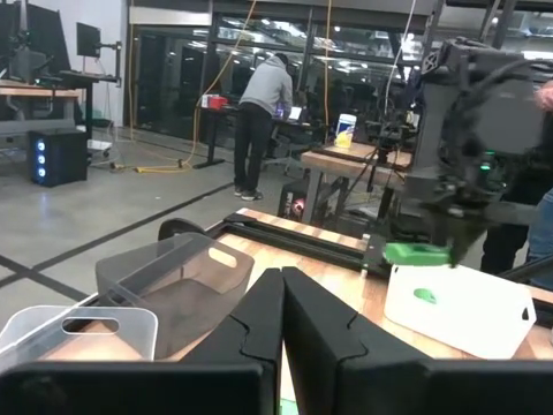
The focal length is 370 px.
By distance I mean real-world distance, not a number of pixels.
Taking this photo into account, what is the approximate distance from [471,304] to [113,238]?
2.309 metres

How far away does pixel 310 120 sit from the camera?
3.504 metres

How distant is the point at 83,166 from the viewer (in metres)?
3.303

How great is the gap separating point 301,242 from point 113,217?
2.294 m

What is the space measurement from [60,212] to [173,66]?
9.223ft

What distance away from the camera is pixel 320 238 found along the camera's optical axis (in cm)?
88.0

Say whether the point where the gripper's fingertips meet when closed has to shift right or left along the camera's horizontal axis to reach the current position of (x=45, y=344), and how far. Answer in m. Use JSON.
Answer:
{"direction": "left", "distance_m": 0.260}

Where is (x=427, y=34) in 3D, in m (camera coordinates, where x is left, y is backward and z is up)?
(-1.480, -3.769, 1.705)

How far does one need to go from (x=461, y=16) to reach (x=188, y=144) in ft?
10.790

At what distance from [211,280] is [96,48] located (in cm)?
377.2

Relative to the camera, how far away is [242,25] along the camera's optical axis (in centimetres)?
439.9

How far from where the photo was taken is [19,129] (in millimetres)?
2967

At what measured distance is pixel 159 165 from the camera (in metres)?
4.088

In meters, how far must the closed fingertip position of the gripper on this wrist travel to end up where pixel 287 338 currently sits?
0.023

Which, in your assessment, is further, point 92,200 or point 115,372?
point 92,200

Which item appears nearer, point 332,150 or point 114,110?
point 332,150

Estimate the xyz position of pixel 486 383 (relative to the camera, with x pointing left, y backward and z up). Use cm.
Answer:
(-2.0, -3.7, -1.7)

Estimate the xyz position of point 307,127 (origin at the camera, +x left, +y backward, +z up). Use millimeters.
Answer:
(-276, -3509, 745)

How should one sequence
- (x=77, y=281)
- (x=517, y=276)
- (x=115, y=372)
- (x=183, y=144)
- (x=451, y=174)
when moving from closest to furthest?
1. (x=115, y=372)
2. (x=451, y=174)
3. (x=517, y=276)
4. (x=77, y=281)
5. (x=183, y=144)

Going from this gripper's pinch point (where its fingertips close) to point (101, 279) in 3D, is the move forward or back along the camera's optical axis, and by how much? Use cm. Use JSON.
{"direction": "forward", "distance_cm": 34.8}

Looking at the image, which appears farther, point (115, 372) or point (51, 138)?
point (51, 138)

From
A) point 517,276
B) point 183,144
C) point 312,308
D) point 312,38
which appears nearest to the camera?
point 312,308

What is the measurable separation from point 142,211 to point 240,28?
2.704 metres

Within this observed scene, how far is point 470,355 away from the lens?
1.830 feet

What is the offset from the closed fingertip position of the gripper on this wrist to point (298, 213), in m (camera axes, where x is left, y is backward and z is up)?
(-0.143, -2.428, -0.023)

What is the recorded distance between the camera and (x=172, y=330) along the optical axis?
44.0cm

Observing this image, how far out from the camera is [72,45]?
3.600m
